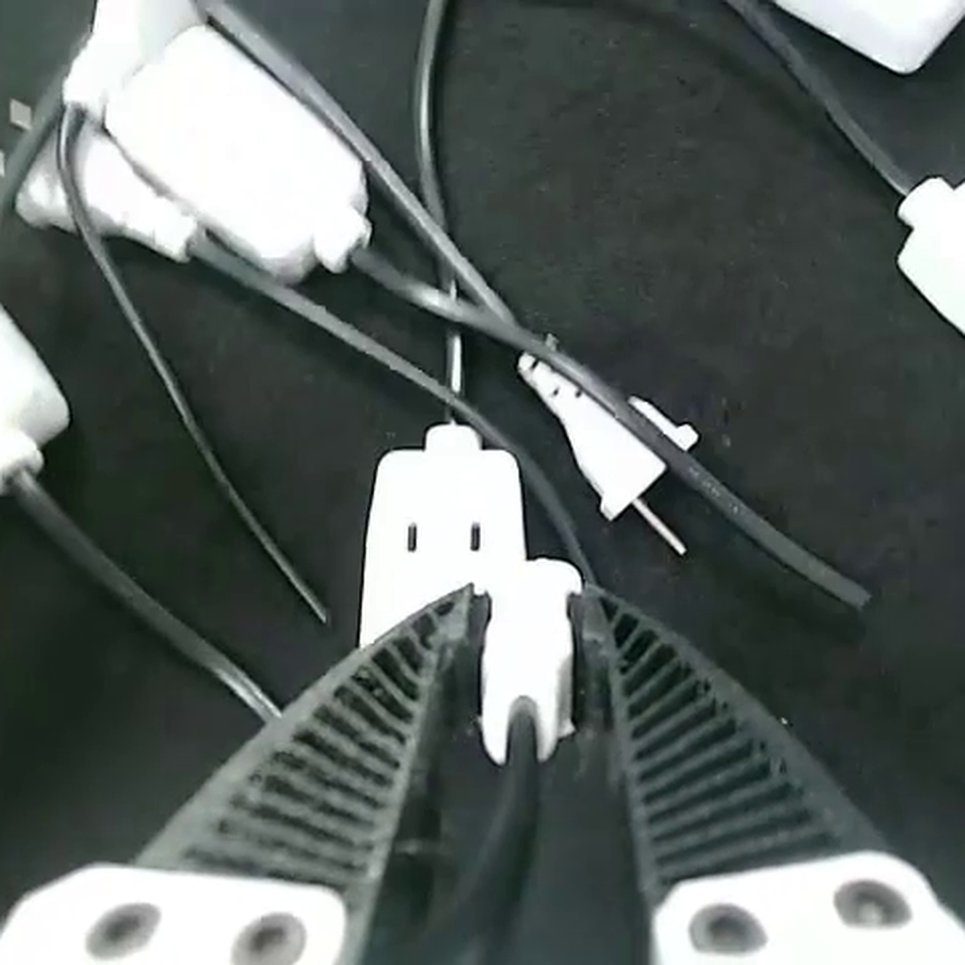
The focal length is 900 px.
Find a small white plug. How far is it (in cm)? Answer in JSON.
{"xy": [527, 662], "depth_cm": 12.0}
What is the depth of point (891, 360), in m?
0.200
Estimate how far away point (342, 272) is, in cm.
20.2
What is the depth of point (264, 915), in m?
0.073
